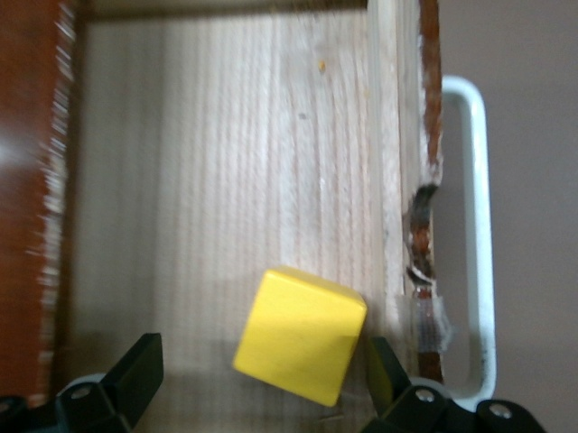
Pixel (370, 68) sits 0.201 metres from the camera.
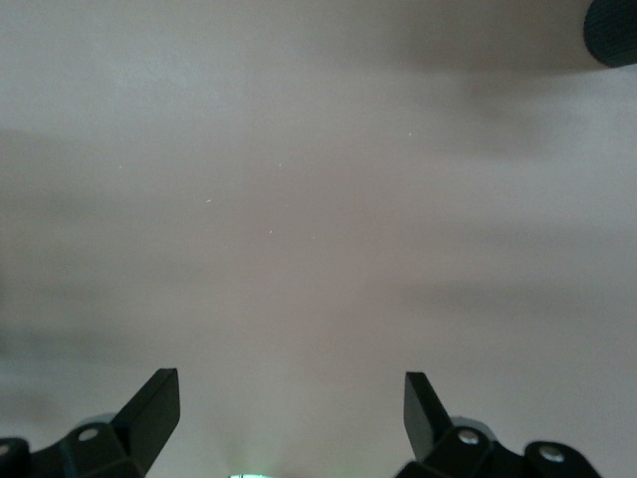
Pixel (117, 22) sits 0.479 metres from the camera.
